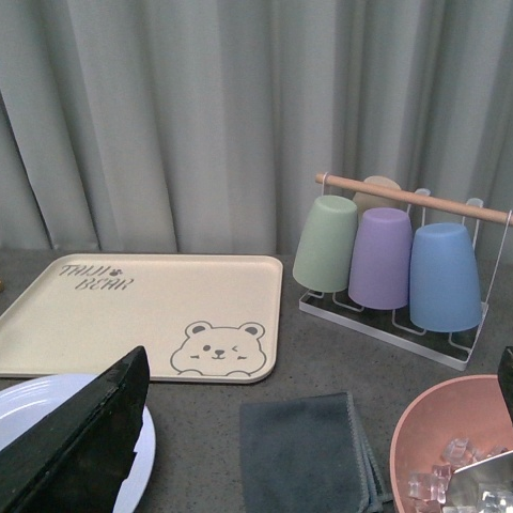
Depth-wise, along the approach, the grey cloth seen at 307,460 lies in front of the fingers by 0.170 meters.
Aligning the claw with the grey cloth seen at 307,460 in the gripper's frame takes 0.016 meters to the right and 0.283 meters down.
